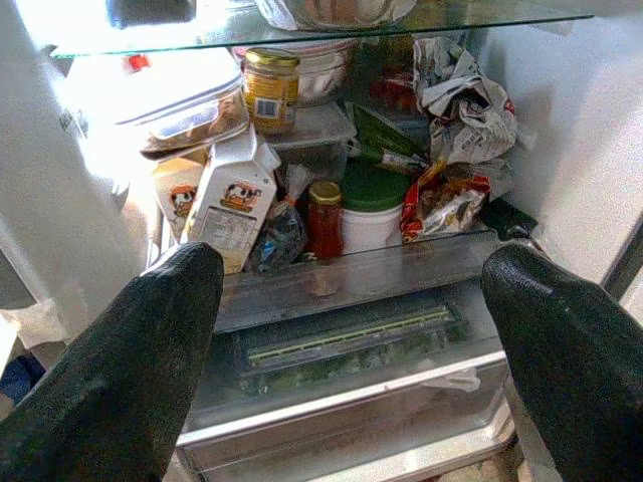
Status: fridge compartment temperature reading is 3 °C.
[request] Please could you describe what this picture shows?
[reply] The picture shows the inside of an open refrigerator filled with food packages and containers, with two dark gripper fingers in the foreground.
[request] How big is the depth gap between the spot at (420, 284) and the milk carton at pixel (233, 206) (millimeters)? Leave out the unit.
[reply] 158
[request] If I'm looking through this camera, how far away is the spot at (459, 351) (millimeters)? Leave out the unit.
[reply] 530
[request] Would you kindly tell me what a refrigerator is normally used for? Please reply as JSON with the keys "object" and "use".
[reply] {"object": "refrigerator", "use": "keeping food and drinks cold and fresh"}
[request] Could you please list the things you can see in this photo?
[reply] I can see cartons, jars with yellowish lids, plastic containers, a white tub with a green lid, crumpled newspaper, a red shiny packet, glass shelves, a clear drawer and two dark gripper fingers.
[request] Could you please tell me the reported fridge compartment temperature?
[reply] The reported fridge compartment temperature is 3 °C.
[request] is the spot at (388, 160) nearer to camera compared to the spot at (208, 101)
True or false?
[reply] false
